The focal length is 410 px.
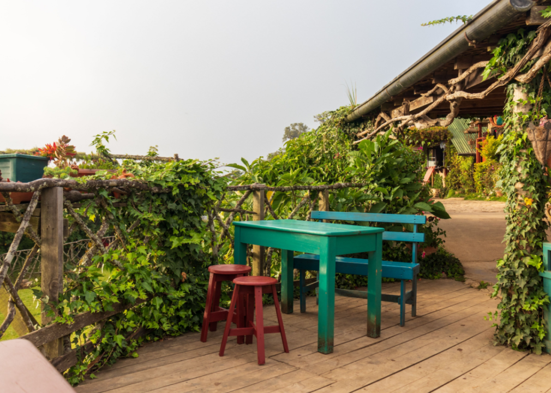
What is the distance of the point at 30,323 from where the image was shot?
2.26 m

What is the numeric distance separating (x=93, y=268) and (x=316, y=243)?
1455 millimetres

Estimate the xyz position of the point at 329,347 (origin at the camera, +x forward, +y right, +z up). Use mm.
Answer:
(2896, 377, -1059)

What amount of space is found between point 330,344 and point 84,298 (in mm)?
1644

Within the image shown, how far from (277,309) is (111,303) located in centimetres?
108

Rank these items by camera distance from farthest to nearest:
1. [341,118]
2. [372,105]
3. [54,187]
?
1. [341,118]
2. [372,105]
3. [54,187]

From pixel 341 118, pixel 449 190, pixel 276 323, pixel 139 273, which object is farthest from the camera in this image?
pixel 449 190

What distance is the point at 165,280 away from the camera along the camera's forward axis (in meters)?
3.06

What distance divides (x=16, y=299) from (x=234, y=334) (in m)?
1.32

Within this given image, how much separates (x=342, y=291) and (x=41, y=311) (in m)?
2.48

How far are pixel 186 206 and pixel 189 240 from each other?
10.7 inches

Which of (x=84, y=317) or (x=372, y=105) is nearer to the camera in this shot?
(x=84, y=317)

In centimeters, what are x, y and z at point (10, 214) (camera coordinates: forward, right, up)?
(229, -147, -10)

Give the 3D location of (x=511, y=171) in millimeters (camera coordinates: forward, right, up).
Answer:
(3086, 1769, 190)

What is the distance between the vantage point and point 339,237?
2.89 m

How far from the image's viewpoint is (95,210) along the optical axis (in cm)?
265

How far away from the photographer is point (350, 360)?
2.78 m

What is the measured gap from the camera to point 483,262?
6.27m

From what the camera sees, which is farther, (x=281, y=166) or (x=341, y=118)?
(x=341, y=118)

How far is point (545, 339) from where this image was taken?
294 cm

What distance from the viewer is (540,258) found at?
2.95 m

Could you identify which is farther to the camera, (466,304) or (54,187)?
(466,304)

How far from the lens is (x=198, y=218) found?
328cm
